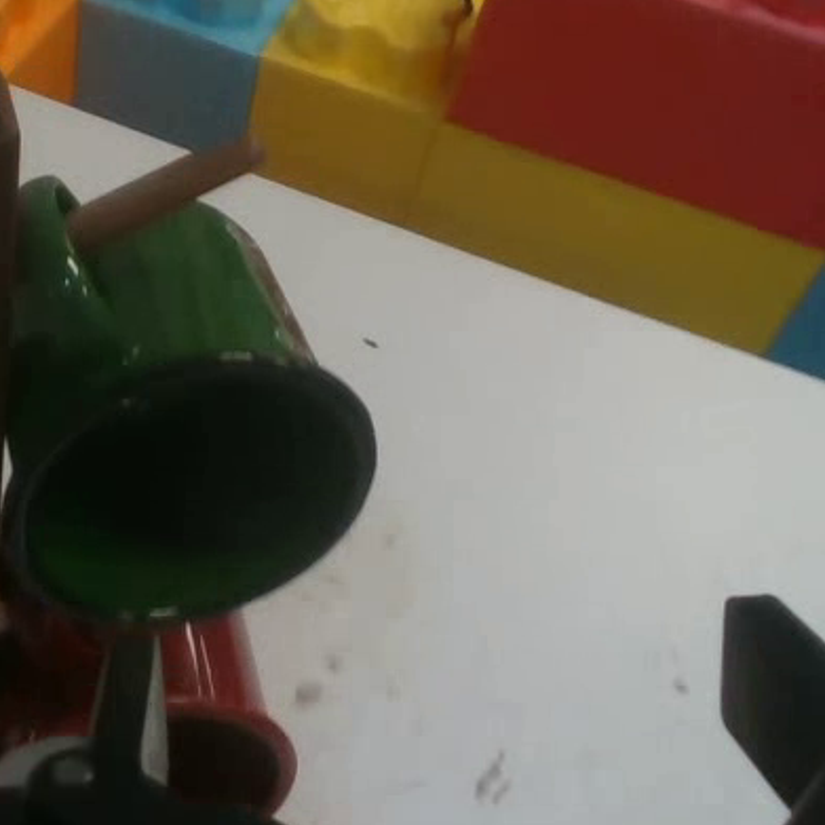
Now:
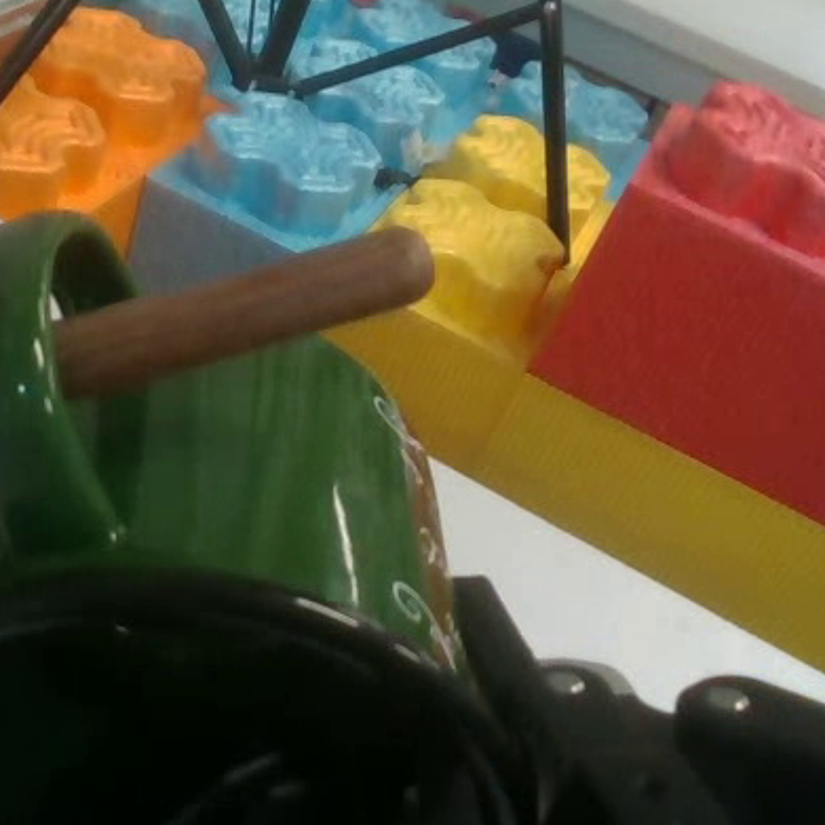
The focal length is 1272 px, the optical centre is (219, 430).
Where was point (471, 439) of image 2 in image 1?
[405, 189]
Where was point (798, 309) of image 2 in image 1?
[663, 28]
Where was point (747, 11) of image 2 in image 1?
out of view
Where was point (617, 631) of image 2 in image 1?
[525, 329]
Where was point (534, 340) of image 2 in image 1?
[448, 90]
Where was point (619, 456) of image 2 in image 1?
[532, 182]
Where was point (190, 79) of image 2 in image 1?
out of view
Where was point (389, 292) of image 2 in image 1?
[264, 161]
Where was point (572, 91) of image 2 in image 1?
out of view
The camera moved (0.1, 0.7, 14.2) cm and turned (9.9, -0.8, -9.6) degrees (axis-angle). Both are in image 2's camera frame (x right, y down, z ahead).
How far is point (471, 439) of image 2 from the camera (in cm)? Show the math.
In image 1: (405, 189)
Lens distortion: small
With the camera's turn undone = (405, 189) rotated by (-9.9, 0.8, 9.6) degrees = (439, 446)
Parallax in x = 439 - 471 = -32 px
Pixels from centre = 439 - 219 = 220 px
Depth = (focal length · move right - pixels from centre · move ahead) / parallax = (1272 · 0.1 - 220 · 14.2) / (-32) = (127.2 - 3124) / (-32) = -2996.8 / (-32) = 93.7 cm
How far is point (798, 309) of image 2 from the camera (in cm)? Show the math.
In image 1: (663, 28)
Lens distortion: small
With the camera's turn undone = (663, 28) rotated by (-9.9, 0.8, 9.6) degrees = (709, 335)
Parallax in x = 709 - 798 = -89 px
Pixels from centre = 709 - 219 = 490 px
Depth = (focal length · move right - pixels from centre · move ahead) / parallax = (1272 · 0.1 - 490 · 14.2) / (-89) = (127.2 - 6958) / (-89) = -6830.8 / (-89) = 76.8 cm
